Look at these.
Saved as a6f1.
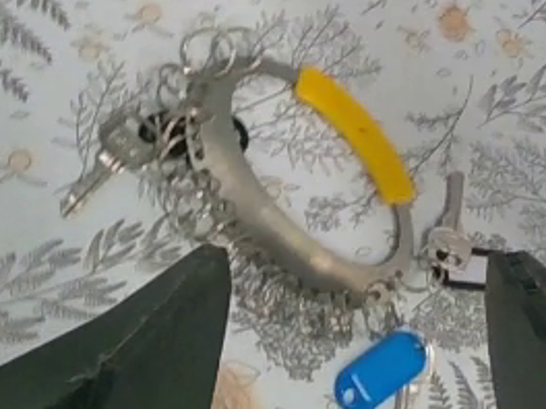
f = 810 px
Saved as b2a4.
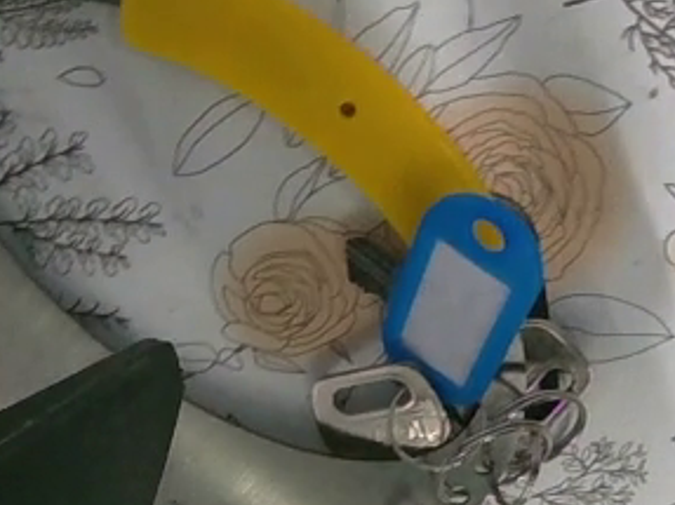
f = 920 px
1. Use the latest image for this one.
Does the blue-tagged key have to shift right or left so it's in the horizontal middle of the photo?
Left.
